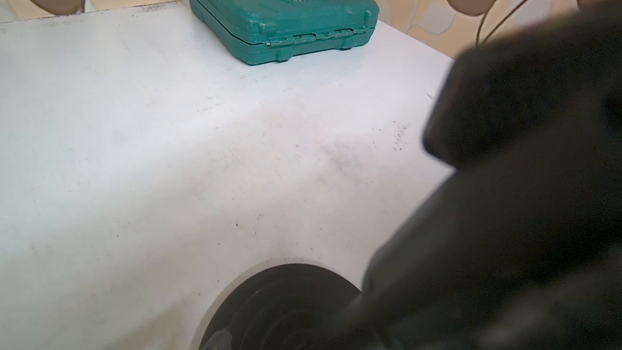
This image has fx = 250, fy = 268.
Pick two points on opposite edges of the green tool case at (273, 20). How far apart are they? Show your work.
Actual size ≈ 25.5 cm
Edge pixels: (204, 20), (376, 20)
Apparent size = 376 - 204 = 172 px
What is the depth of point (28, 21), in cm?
29.9
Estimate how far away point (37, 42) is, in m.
0.279
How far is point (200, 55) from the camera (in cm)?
32.2
